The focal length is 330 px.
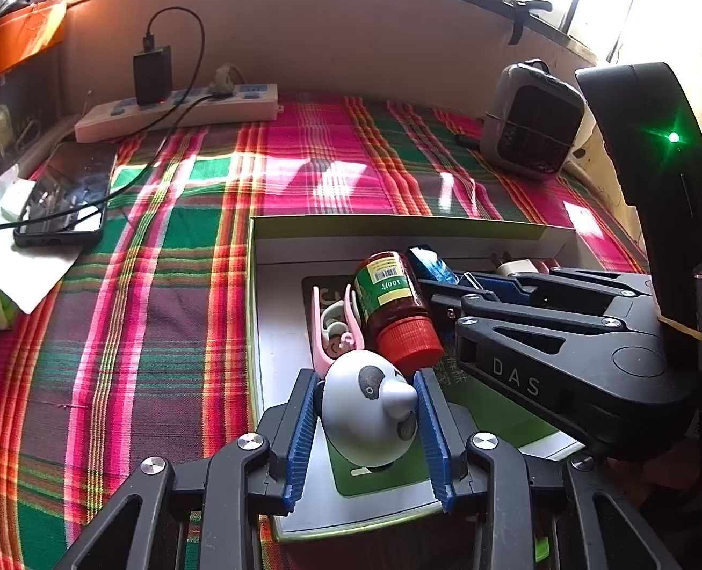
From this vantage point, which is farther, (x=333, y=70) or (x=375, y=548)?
(x=333, y=70)

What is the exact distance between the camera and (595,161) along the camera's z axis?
47.4cm

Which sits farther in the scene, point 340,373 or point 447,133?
point 447,133

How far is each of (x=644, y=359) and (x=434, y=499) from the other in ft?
0.327

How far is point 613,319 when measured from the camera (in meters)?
0.087

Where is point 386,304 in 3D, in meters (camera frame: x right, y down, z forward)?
(0.016, 0.009, 0.147)

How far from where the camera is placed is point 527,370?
0.268 ft

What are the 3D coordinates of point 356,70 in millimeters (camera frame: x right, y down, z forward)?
(6, -310, 406)

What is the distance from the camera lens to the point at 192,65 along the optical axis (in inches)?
13.86

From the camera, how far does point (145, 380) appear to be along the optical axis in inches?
5.17

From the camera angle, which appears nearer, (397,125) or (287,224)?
(287,224)

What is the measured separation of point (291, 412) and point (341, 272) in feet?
0.363

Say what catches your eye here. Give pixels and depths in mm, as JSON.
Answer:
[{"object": "panda", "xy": [365, 411], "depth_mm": 103}]

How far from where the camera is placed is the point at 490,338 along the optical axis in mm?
96

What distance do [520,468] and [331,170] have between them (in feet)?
0.845

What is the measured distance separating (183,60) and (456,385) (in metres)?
0.506

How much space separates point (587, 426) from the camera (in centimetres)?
6.3

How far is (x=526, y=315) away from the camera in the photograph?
10.6 centimetres
